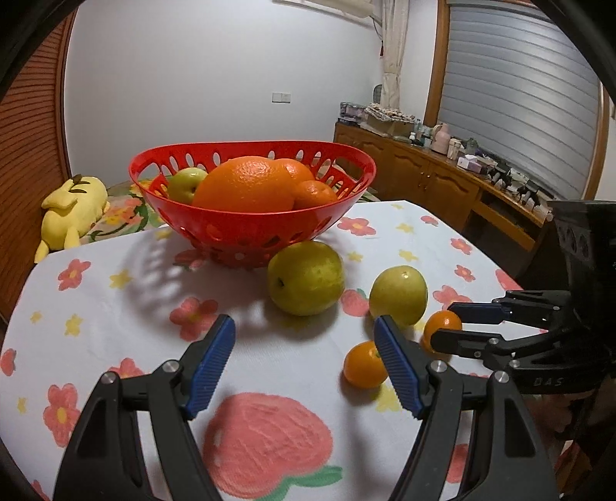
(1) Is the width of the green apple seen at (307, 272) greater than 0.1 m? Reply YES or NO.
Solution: NO
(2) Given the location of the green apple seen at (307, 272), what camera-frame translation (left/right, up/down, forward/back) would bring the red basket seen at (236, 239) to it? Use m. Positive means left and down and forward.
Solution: -0.050, 0.023, 0.000
